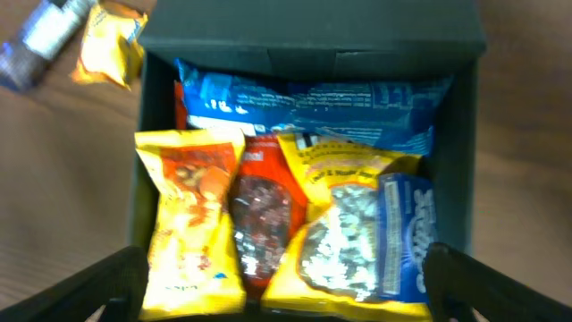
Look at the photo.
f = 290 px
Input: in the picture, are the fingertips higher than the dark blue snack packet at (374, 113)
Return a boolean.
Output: False.
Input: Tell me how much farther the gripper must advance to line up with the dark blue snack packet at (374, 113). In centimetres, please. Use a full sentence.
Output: Looking down the gripper's axis, the fingertips are behind the dark blue snack packet at (374, 113) by 10.0 cm.
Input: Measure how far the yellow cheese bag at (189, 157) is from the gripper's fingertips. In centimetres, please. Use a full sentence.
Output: The Euclidean distance from the gripper fingertips to the yellow cheese bag at (189, 157) is 10.5 cm.
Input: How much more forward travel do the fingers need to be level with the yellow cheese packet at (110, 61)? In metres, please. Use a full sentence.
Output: The forward offset of the yellow cheese packet at (110, 61) from the gripper's fingertips along the gripper's pointing direction is 0.175 m.
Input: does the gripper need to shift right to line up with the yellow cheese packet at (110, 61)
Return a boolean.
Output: false
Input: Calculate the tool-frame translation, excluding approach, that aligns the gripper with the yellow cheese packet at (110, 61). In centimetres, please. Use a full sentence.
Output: In the tool frame, pointing the fingers straight at the yellow cheese packet at (110, 61) calls for a shift of 14.3 cm left and 4.7 cm up.
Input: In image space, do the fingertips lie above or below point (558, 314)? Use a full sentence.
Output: In the image, the fingertips are above point (558, 314).
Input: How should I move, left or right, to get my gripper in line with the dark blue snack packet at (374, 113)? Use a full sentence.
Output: Compared with the jaws, the dark blue snack packet at (374, 113) is off to the right.
